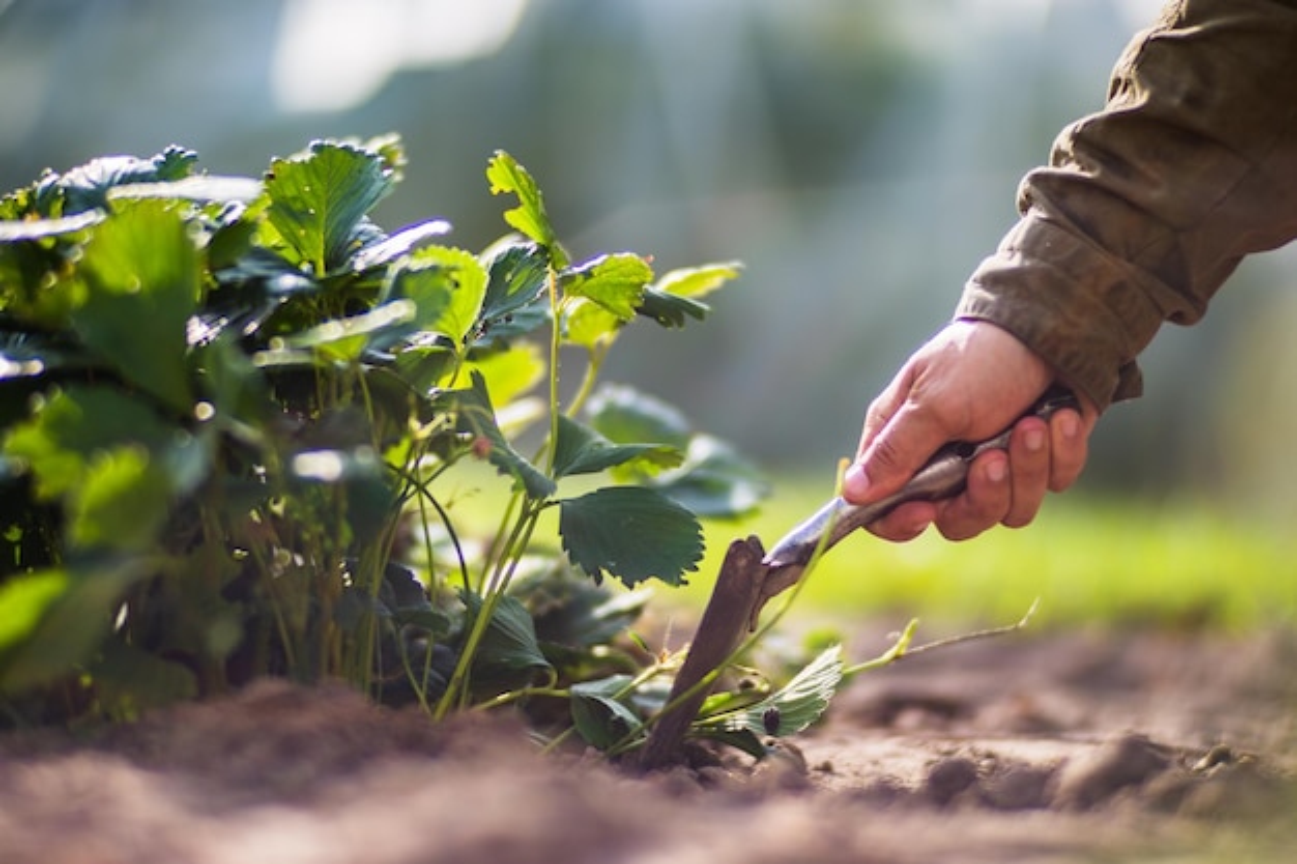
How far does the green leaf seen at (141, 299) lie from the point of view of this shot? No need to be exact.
Roughly 92 cm.

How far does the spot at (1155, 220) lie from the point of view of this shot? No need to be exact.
Roughly 121 cm.

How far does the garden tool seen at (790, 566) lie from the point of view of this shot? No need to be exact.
Roughly 112 cm.

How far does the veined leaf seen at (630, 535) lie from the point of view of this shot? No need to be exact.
Roughly 107 cm.

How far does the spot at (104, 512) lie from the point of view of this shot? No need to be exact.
Roughly 86 cm.

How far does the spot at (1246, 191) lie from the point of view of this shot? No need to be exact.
Roughly 121 cm.

